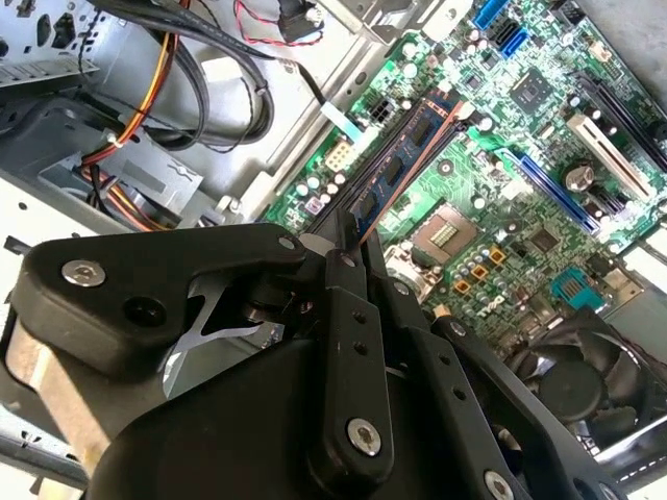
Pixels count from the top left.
| point (495,365) depth from viewpoint | 4.2 inches |
| farther-by point (398,120) vs point (211,453) | 8.8 inches |
| ram pixel | (401,168) |
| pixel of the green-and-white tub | Green-and-white tub not visible |
